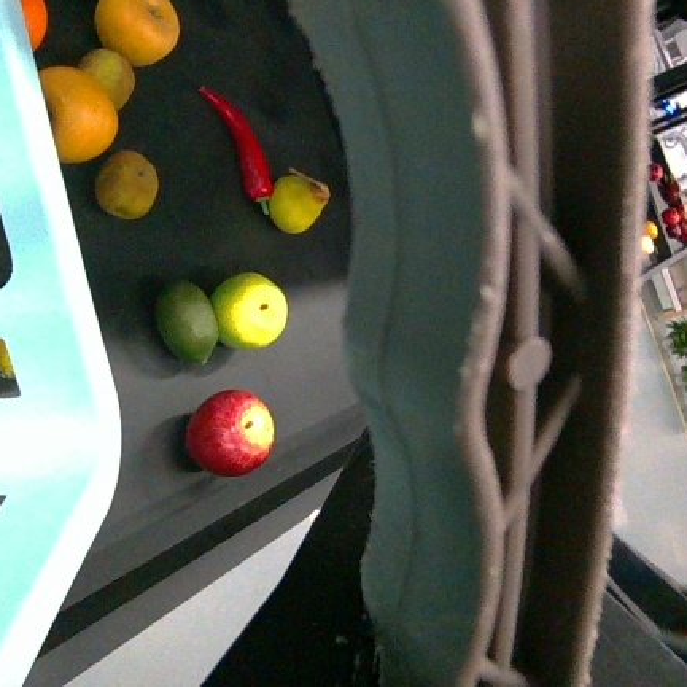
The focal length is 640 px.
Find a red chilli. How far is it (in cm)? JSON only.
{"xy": [255, 170], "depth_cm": 73.0}
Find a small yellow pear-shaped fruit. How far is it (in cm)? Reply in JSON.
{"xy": [298, 201], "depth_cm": 72.7}
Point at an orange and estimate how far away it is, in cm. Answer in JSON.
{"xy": [135, 15], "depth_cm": 61.3}
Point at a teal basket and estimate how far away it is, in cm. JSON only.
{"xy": [23, 452], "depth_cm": 22.4}
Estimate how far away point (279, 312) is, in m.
0.630
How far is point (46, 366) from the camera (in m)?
0.220
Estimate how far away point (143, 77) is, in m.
0.660
